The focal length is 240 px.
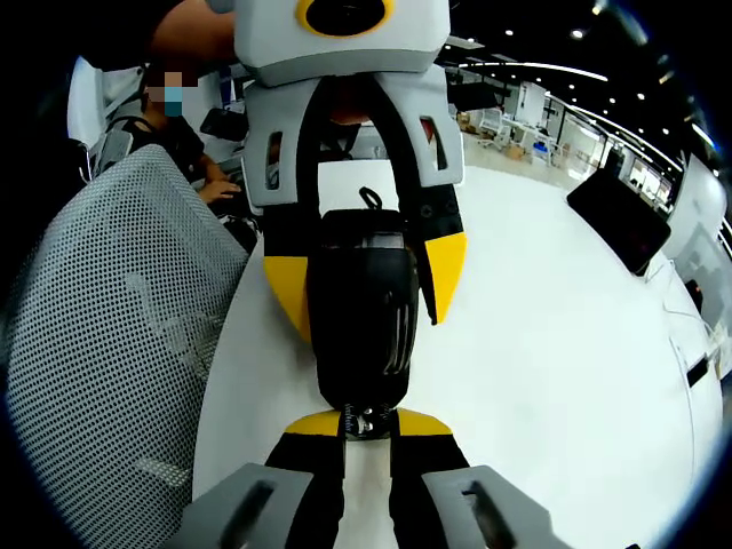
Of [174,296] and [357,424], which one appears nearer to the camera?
[357,424]

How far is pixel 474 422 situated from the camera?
0.375 feet

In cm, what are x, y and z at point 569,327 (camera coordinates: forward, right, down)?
(15.7, 17.6, 3.4)

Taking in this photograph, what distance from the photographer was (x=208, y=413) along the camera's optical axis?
0.361ft

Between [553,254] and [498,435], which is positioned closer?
[498,435]

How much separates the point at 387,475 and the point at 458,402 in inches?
2.30

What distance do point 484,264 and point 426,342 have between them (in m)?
0.10

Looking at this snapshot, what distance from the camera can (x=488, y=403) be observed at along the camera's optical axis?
0.12 m

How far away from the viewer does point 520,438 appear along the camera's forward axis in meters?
0.10

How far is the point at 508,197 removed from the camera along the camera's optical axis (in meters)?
0.32

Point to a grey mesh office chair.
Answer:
[103,332]

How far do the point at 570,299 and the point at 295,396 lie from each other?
0.25 metres

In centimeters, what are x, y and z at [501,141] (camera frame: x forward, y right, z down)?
(268.7, 195.5, -217.1)

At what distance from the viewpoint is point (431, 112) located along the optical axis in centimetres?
8.2

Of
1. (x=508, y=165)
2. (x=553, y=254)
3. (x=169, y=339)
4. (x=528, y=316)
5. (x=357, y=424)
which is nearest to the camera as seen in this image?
(x=357, y=424)

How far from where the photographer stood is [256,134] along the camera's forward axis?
8.5cm

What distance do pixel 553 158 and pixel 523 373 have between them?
4.63m

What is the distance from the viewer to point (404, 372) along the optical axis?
10.4 centimetres
